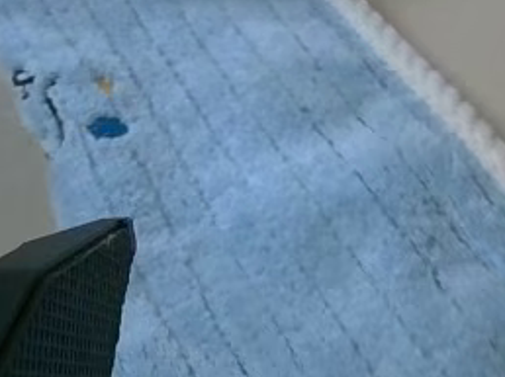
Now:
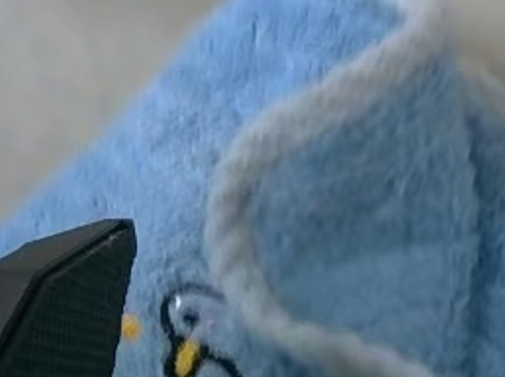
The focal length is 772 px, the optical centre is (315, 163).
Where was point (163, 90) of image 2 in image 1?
moved
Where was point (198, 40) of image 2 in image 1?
moved
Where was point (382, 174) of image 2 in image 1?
moved
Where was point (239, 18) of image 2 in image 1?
moved
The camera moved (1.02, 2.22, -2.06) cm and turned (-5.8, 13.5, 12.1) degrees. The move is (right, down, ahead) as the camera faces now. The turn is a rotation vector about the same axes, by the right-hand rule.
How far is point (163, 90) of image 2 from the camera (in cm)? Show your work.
Same point in image 1: it moved, so can't triangulate
Depth ≈ 17.0 cm
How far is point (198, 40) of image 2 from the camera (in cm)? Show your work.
Same point in image 1: it moved, so can't triangulate
Depth ≈ 17.1 cm
